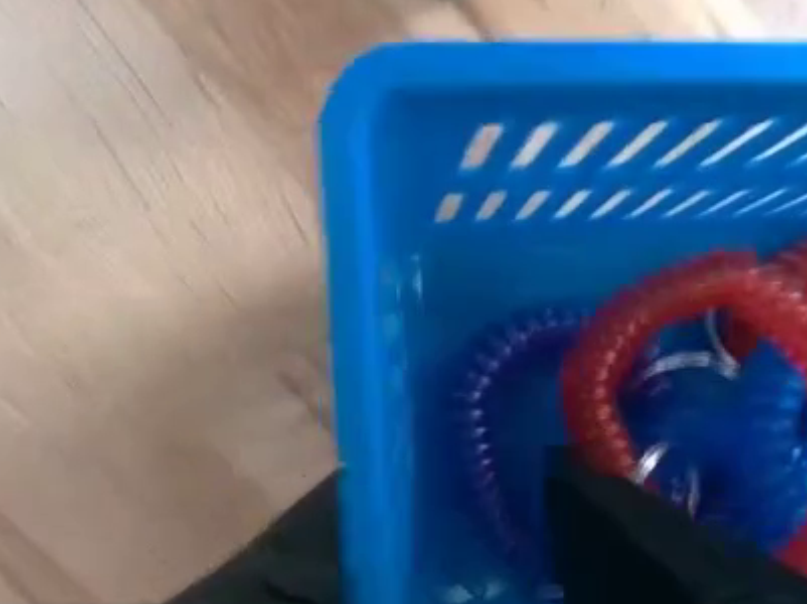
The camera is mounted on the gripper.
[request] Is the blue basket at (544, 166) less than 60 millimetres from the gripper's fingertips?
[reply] Yes.
